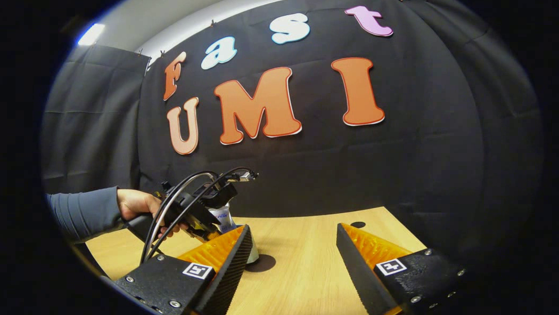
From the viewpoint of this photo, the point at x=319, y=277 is 26.3 cm away.
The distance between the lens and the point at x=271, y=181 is 68.4 cm.
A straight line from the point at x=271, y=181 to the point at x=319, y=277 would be 46.9 cm long.
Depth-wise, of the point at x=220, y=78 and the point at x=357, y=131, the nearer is the point at x=357, y=131.
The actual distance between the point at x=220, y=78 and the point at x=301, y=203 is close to 74.2 cm.
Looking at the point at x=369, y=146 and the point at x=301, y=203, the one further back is the point at x=301, y=203.
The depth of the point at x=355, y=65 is 51.2 cm.
